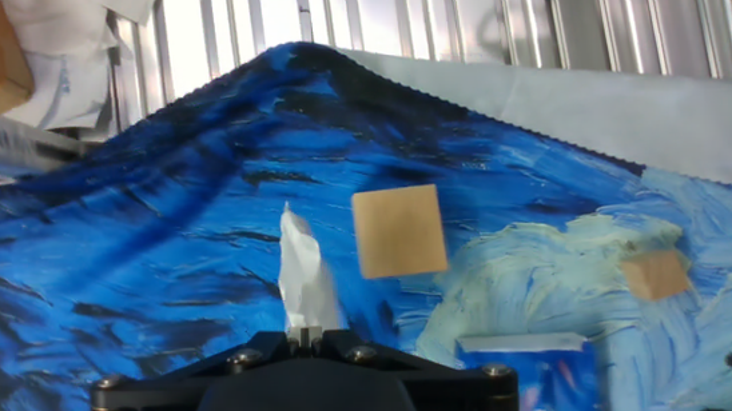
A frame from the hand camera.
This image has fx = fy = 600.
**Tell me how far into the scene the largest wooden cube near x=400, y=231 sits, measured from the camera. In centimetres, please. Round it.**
41 cm.

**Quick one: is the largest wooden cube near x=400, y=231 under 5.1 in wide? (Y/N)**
Y.

